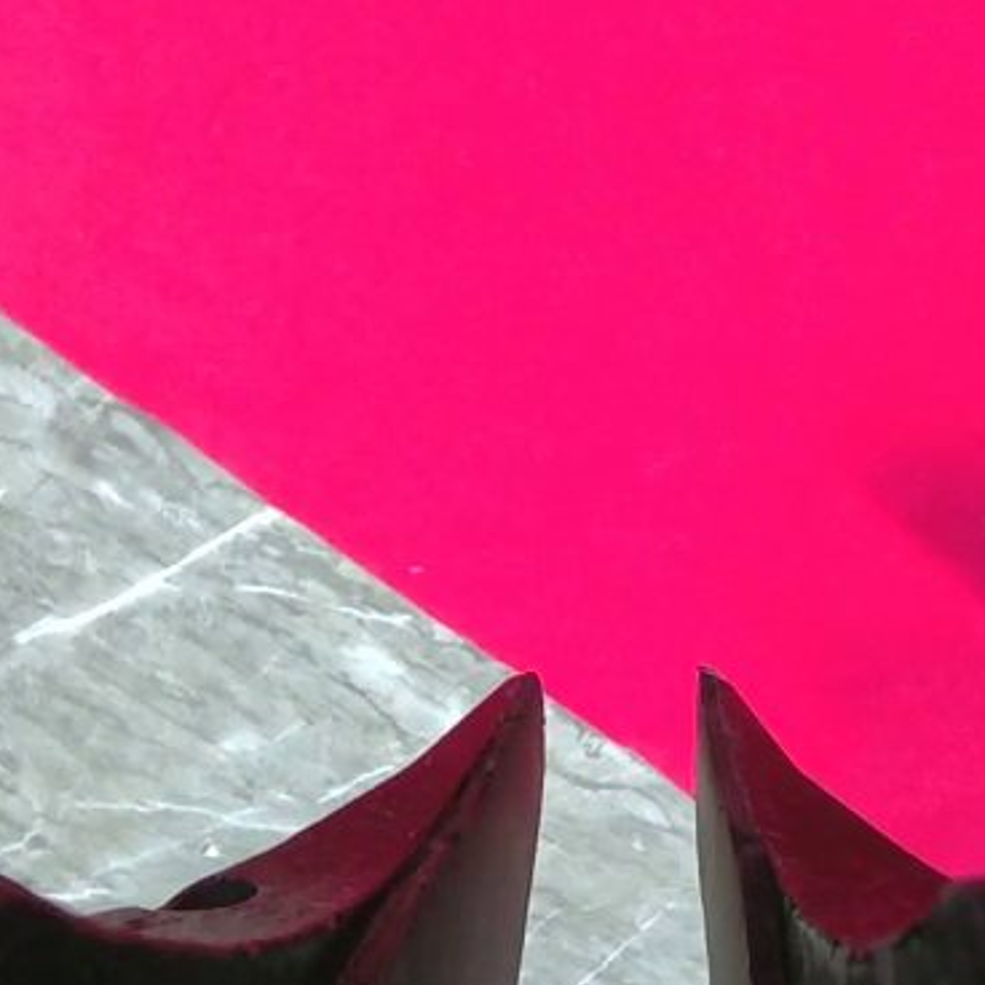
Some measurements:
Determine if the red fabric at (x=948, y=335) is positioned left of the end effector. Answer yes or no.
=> no
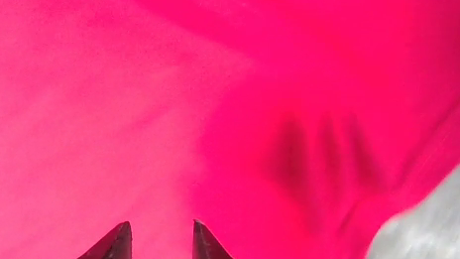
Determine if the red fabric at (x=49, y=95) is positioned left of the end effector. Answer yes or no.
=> yes
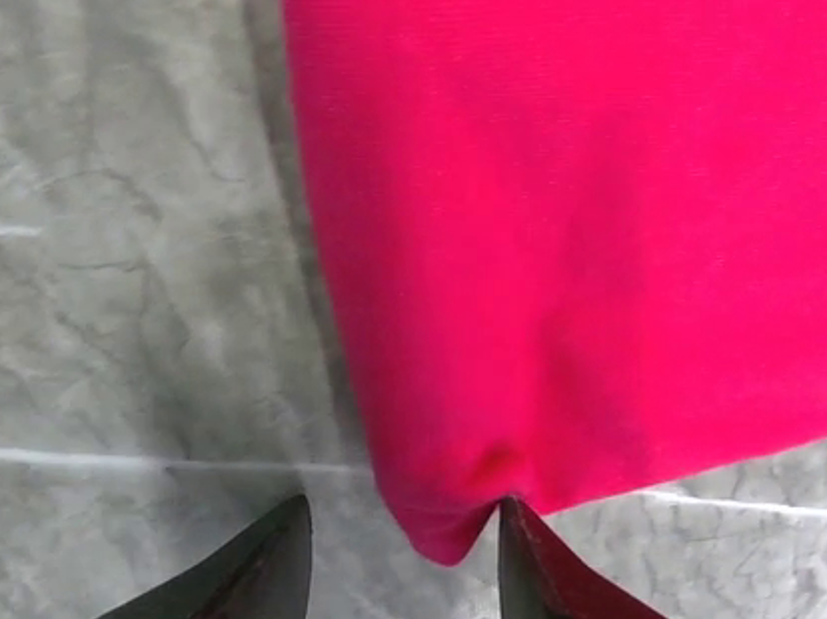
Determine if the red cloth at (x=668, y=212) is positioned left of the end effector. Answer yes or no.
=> no
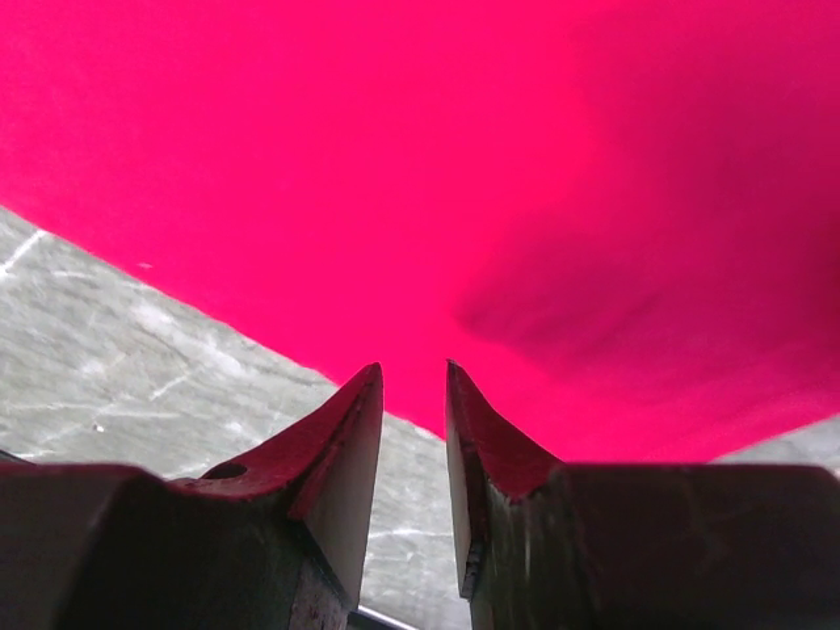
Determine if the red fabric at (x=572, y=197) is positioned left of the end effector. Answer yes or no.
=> no
